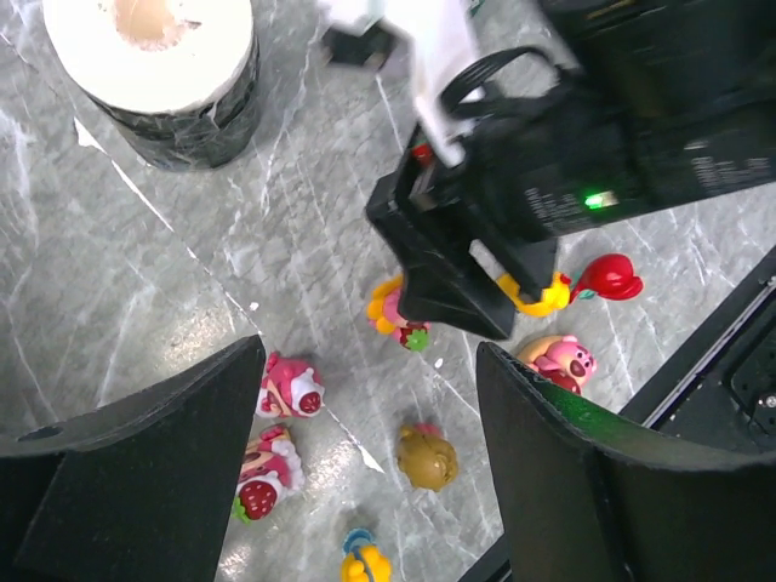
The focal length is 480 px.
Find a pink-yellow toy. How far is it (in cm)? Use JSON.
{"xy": [559, 358], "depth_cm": 34.7}
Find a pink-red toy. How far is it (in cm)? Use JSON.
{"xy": [292, 391], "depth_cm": 28.4}
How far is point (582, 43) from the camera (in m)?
0.12
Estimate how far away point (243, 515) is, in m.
0.26
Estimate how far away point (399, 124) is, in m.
0.37
